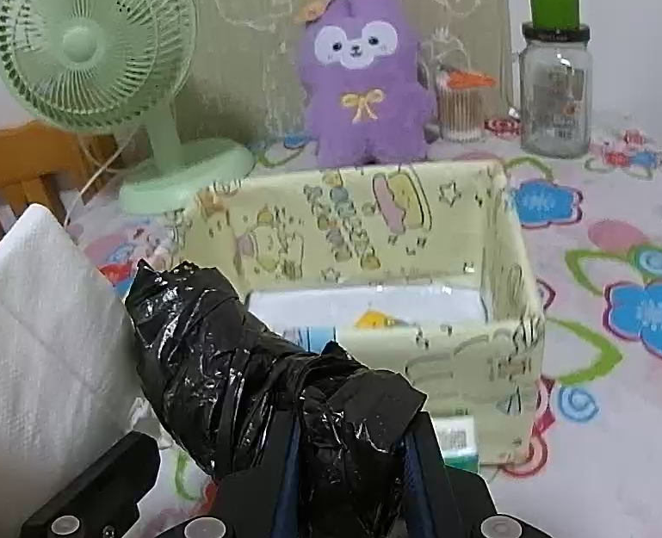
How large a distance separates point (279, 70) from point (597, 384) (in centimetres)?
54.3

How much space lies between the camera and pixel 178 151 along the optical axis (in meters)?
0.602

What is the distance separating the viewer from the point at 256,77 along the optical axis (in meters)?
0.658

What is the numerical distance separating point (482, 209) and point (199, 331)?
22.5 cm

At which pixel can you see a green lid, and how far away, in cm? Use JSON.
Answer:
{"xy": [555, 6], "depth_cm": 44.0}

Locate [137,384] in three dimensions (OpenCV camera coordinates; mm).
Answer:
(-58, 34, 150)

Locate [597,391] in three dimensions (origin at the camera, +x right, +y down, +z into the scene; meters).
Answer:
(0.153, 0.069, 0.271)

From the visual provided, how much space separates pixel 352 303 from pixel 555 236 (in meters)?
0.181

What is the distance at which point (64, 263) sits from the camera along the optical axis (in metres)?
0.128

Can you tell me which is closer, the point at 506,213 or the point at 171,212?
the point at 506,213

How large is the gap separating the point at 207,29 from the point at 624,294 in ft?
1.876

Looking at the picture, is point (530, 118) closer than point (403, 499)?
No

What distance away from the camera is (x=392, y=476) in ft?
0.339

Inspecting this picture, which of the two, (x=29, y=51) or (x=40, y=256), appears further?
(x=29, y=51)

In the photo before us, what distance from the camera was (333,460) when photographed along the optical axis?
10.5 centimetres

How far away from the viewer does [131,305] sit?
0.152 meters

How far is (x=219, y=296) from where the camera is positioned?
15.5 cm

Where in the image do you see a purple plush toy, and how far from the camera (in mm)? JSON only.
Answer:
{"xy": [365, 77], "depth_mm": 528}

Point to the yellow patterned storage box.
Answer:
[492,257]

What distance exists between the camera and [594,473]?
0.750ft

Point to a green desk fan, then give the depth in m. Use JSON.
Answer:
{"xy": [96, 51], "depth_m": 0.425}
